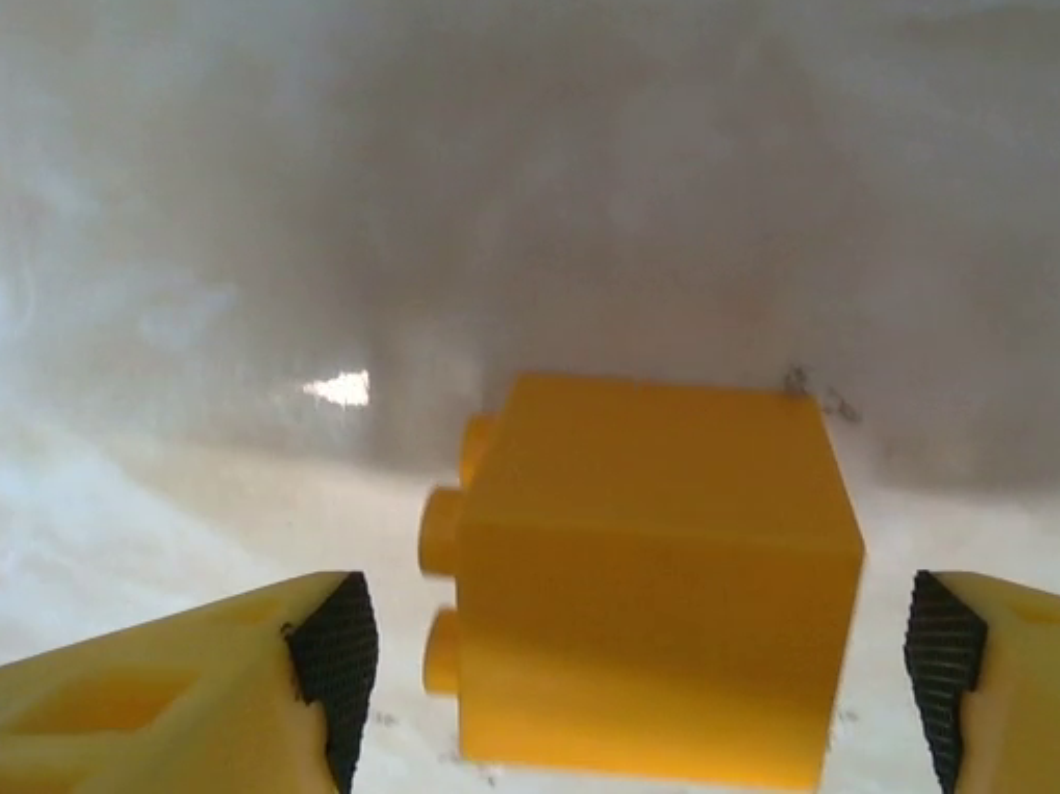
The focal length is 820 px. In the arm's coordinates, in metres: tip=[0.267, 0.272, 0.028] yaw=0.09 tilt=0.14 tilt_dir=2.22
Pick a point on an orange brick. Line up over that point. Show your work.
Orange brick: pixel (649, 576)
Where the gripper would land: (643, 612)
Error right in the image ~ 0.001 m
Error up in the image ~ 0.015 m
Image right, in the arm's axes = (cos(yaw), sin(yaw)) = (cos(0.09), sin(0.09)) = (0.996, 0.090)
Image up, in the arm's axes = (-sin(yaw), cos(yaw)) = (-0.090, 0.996)
Move = error right * image right + error up * image up = 0.001 * (0.996, 0.090) + 0.015 * (-0.090, 0.996) = (0.000, 0.015) m
Target = tip + move = (0.267, 0.272) + (0.000, 0.015) = (0.267, 0.287) m
Distance to move = sqrt(0.000**2 + 0.015**2) = 0.015 m
Already lined up (within 0.02 m)? 0.015 < 0.02, so yes
